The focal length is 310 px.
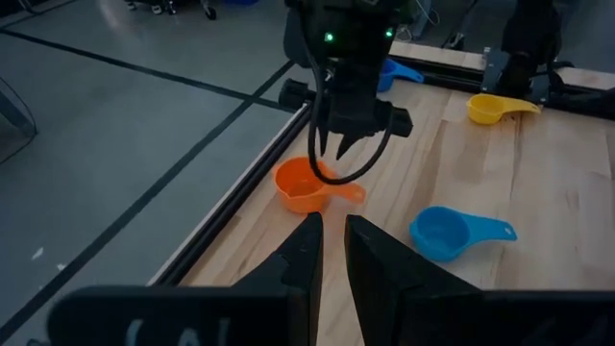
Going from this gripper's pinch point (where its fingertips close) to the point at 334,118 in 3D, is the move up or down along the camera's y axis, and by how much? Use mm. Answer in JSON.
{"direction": "up", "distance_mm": 85}

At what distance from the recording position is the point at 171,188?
1684mm

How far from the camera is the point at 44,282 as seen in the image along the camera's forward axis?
134.6 cm

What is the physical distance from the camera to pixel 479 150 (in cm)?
56.5

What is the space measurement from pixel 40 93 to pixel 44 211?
4.668ft

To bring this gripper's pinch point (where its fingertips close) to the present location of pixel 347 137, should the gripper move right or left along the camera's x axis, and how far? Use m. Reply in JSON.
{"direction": "right", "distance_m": 0.044}

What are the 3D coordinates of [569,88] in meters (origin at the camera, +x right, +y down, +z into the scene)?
(0.541, -0.181, 0.640)

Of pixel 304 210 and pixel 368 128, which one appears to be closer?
pixel 368 128

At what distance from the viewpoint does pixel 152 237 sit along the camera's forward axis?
147.4cm

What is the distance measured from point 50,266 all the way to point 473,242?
68.47 inches

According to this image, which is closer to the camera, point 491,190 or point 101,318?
point 101,318

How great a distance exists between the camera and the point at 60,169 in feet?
6.04

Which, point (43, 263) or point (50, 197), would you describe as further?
point (50, 197)

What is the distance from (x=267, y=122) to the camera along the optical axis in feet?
6.64

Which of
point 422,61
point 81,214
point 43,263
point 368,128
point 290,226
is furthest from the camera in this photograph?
point 81,214

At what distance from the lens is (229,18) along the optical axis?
10.949 feet

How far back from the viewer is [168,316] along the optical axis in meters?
0.03

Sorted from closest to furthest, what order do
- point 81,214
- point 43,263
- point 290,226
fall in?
1. point 290,226
2. point 43,263
3. point 81,214

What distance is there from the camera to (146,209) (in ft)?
5.25

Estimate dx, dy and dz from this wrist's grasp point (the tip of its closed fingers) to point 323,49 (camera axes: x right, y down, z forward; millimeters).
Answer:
(4, -150, 212)

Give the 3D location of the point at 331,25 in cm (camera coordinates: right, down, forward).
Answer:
(2.2, -15.2, 31.4)

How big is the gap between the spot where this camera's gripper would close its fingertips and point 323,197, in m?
0.37

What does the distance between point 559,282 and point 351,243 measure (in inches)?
17.66

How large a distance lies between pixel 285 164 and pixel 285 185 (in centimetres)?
3.2

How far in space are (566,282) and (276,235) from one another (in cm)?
39.2

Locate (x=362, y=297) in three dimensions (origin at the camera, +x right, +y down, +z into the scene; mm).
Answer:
(15, 33, 85)

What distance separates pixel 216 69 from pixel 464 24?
7.200 feet
